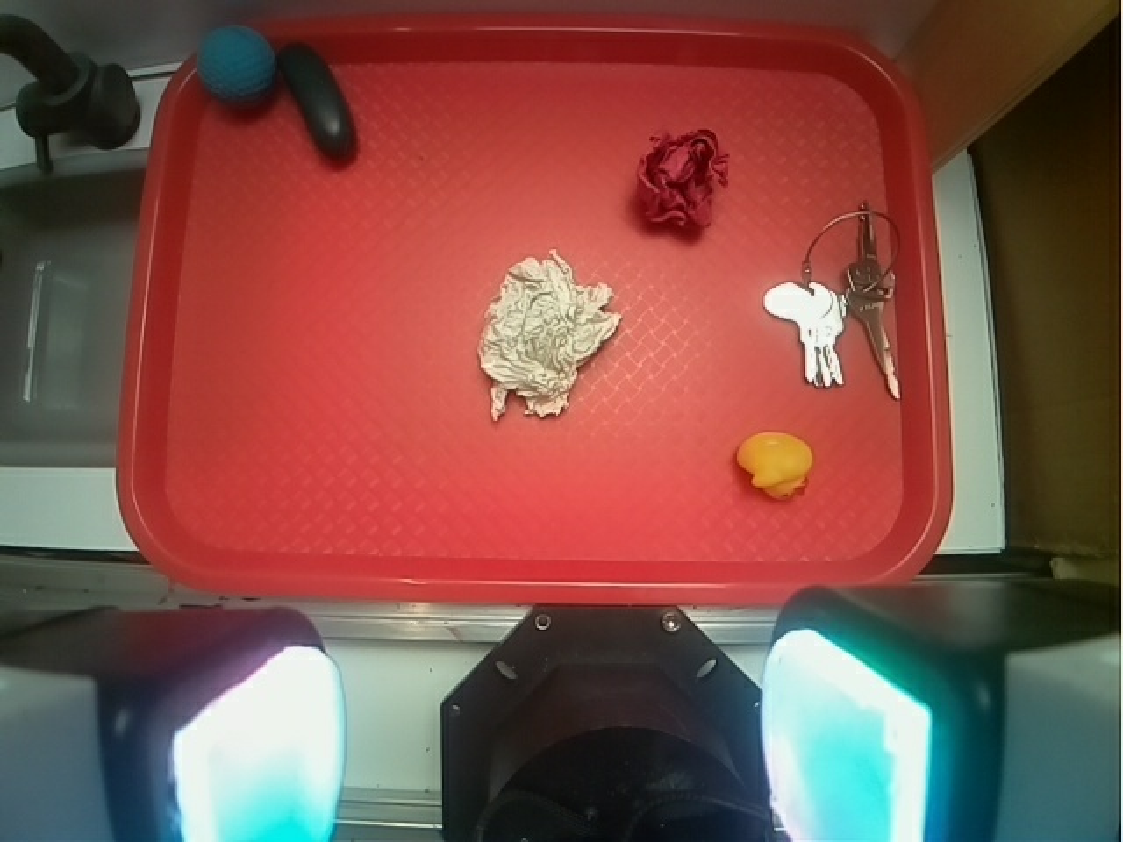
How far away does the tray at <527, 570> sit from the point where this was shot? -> 28.3 cm
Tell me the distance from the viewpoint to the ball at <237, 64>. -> 28.6 cm
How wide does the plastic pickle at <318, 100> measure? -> 2.4 cm
